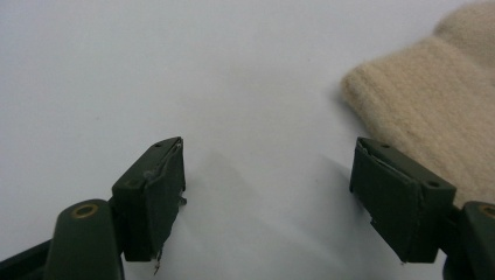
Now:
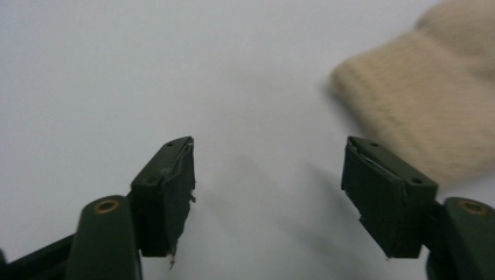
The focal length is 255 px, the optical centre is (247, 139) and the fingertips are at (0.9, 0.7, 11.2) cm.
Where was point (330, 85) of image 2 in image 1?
[340, 93]
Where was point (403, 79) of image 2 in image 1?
[423, 90]
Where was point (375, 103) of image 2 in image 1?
[391, 114]
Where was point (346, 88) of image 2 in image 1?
[359, 96]
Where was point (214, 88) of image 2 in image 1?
[209, 87]
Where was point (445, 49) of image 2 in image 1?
[469, 58]
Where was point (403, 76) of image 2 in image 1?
[423, 86]
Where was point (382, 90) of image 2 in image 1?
[399, 101]
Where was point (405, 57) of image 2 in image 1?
[425, 66]
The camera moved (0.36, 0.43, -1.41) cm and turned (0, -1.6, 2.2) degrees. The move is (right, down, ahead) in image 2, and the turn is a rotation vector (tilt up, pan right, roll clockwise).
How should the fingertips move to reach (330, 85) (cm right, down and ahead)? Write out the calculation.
In image 1: (340, 93)
Lens distortion: small
Corrected for the turn = (340, 93) rotated by (0, 1.6, -2.2) degrees = (346, 89)
Shift in x = 346 - 330 = 16 px
Pixels from centre = 346 - 247 = 99 px
Depth = (focal length * move right - pixels from centre * move ahead) / shift = (255 * 0.36 - 99 * (-1.41)) / 16 = (91.8 - (-139.59)) / 16 = 231.39 / 16 = 14.5 cm
Right of the camera = (x - centre x) * depth / focal length = (330 - 247) * 14.5 / 255 = 4.7 cm
Down from the camera = (y - centre y) * depth / focal length = (85 - 139) * 14.5 / 255 = -3.1 cm
Offset = (right, down, depth) - fingertips = (4.7, -3.1, 14.5) - (0.9, 0.7, 11.2) = (3.8, -3.8, 3.3) cm
Between the fingers? no
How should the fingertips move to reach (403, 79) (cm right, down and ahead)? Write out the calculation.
In image 1: (423, 90)
Lens distortion: small
Corrected for the turn = (423, 90) rotated by (0, 1.6, -2.2) degrees = (432, 82)
Shift in x = 432 - 403 = 29 px
Pixels from centre = 432 - 247 = 185 px
Depth = (focal length * move right - pixels from centre * move ahead) / shift = (255 * 0.36 - 185 * (-1.41)) / 29 = (91.8 - (-260.85)) / 29 = 352.65 / 29 = 12.2 cm
Right of the camera = (x - centre x) * depth / focal length = (403 - 247) * 12.2 / 255 = 7.5 cm
Down from the camera = (y - centre y) * depth / focal length = (79 - 139) * 12.2 / 255 = -2.9 cm
Offset = (right, down, depth) - fingertips = (7.5, -2.9, 12.2) - (0.9, 0.7, 11.2) = (6.6, -3.6, 1.0) cm
Between the fingers? no
